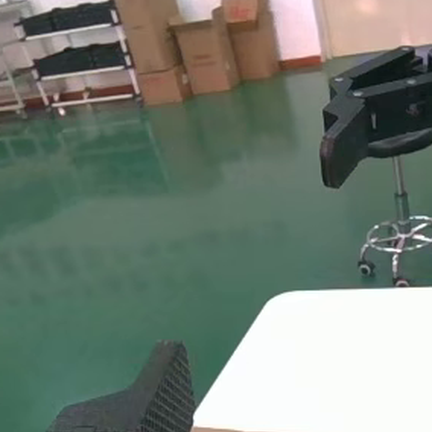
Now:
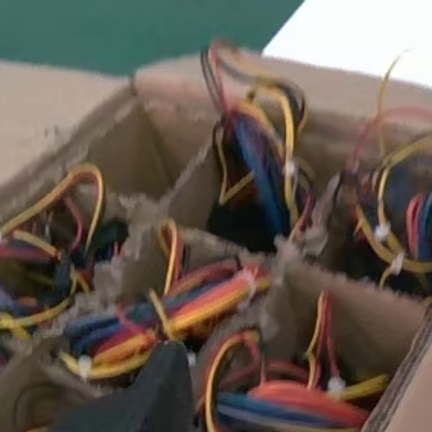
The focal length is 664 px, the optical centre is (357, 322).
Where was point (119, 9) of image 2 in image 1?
[95, 332]
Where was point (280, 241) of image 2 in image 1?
out of view
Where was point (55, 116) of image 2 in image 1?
out of view
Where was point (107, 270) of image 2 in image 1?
out of view
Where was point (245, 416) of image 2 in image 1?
out of view
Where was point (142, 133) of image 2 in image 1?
out of view
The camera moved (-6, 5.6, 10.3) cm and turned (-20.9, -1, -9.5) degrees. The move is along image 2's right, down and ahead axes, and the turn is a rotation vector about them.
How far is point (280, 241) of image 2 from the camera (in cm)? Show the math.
In image 1: out of view, so can't triangulate
Depth by eye ≈ 34.1 cm
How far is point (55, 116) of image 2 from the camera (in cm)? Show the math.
In image 1: out of view, so can't triangulate
Depth by eye ≈ 40.3 cm
